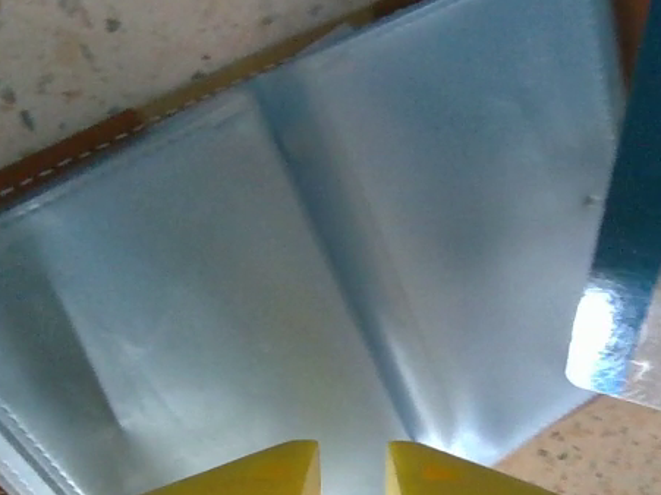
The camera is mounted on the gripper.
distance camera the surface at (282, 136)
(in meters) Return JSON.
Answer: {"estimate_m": 0.086}
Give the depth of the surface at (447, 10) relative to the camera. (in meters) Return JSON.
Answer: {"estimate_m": 0.101}
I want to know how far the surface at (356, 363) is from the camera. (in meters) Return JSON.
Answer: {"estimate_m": 0.114}
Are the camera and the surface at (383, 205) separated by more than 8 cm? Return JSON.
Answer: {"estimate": true}
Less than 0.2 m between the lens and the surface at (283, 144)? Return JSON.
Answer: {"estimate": true}
